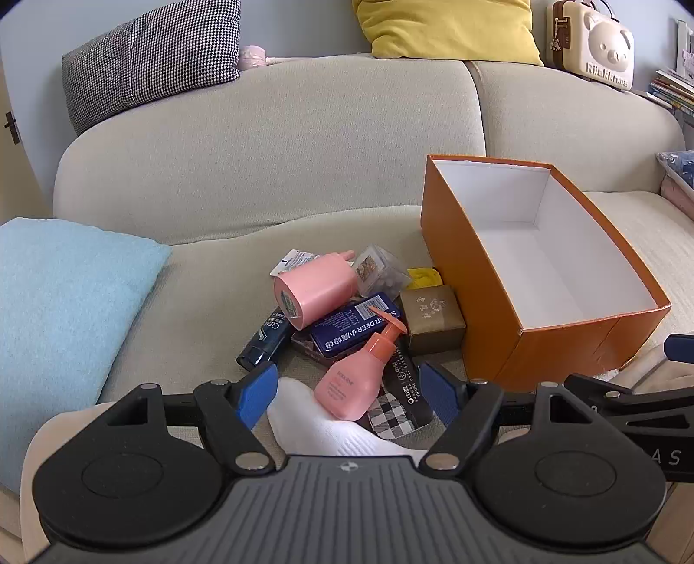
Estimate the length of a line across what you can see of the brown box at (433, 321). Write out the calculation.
Actual size: about 7.0 cm
Endpoints: (428, 287), (439, 352)
Apparent size = sqrt((439 - 428)^2 + (352 - 287)^2) = 66 px
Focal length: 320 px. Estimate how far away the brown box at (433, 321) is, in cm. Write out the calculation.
Distance = focal length * actual size / apparent size = 320 * 7.0 / 66 = 33.9 cm
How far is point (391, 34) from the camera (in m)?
0.479
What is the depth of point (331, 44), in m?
0.544
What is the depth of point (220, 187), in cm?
51.9
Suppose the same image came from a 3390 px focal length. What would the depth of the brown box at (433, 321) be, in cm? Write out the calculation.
Distance = focal length * actual size / apparent size = 3390 * 7.0 / 66 = 359.5 cm
